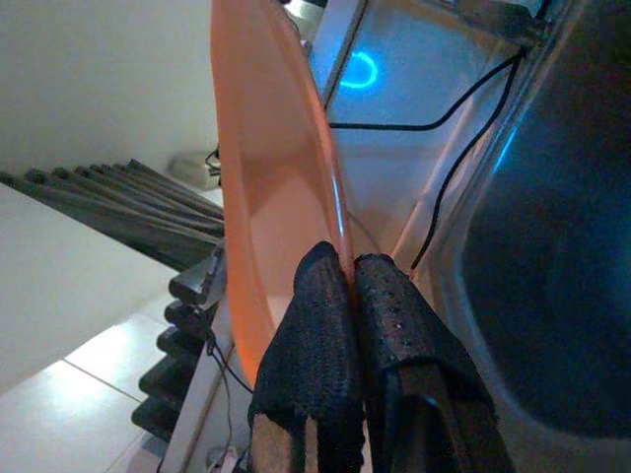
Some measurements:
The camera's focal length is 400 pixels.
(1) Depth estimate for the point at (397, 221), please. I need it in centimeters.
Solution: 52.3 cm
(2) Can you tell how far the point at (172, 407) is from the camera (centimeters)?
Solution: 73.3 cm
(3) Compute the norm of the vector from the point at (251, 343) to the point at (359, 282). I need it in centimeters.
Solution: 15.6 cm
(4) How much distance separates the camera from the point at (357, 38) (centimeters)?
Solution: 44.8 cm
(5) What's the distance to the point at (359, 282) from the camera position (centimeters)?
Solution: 8.0 cm
(6) How far does the point at (251, 343) lie from the point of view of this shot (centimeters)?
Solution: 22.1 cm
(7) I need to know which is nearer the camera, the point at (384, 342) or the point at (533, 70).
Solution: the point at (384, 342)
